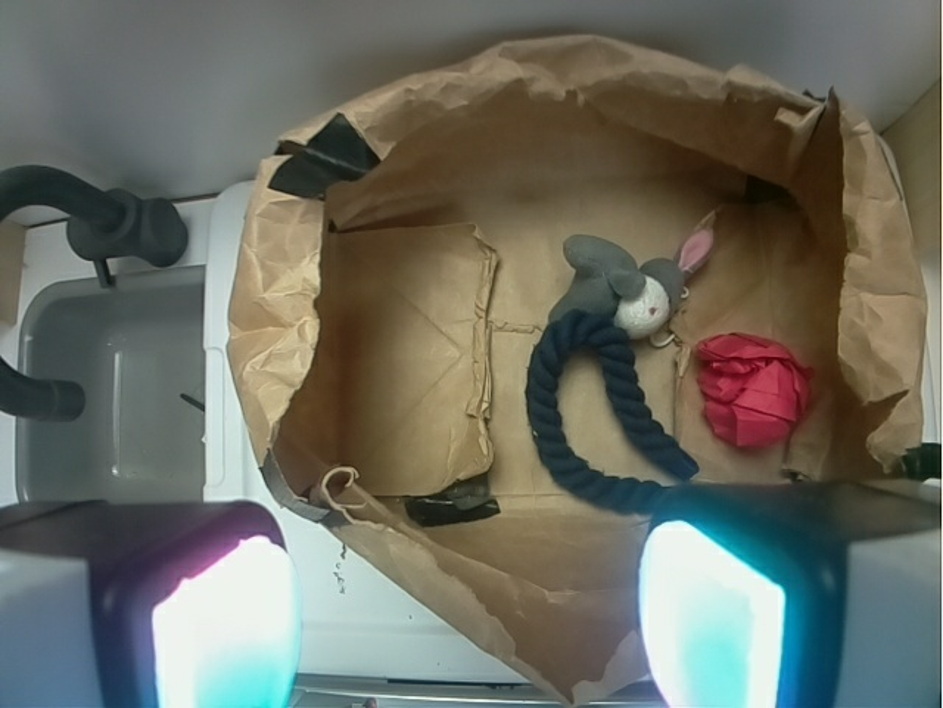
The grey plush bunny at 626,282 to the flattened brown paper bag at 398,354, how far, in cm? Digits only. 12.7
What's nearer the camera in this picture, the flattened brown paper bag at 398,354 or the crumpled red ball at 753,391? crumpled red ball
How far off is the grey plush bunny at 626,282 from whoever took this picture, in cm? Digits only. 22.4
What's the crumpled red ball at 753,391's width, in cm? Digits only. 4.8
